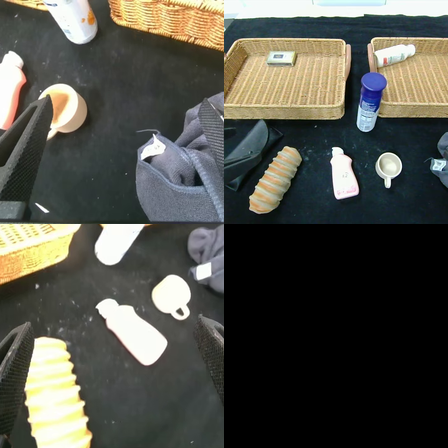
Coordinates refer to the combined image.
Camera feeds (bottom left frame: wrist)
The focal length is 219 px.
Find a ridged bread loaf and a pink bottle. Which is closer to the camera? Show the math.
Ridged bread loaf: at (56, 395), depth ≈ 23.8 cm
Pink bottle: at (136, 337), depth ≈ 31.6 cm
Depths: 23.8 < 31.6
Closer to the camera: ridged bread loaf
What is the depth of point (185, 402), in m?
0.339
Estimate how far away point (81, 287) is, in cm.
34.3
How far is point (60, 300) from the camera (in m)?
0.322
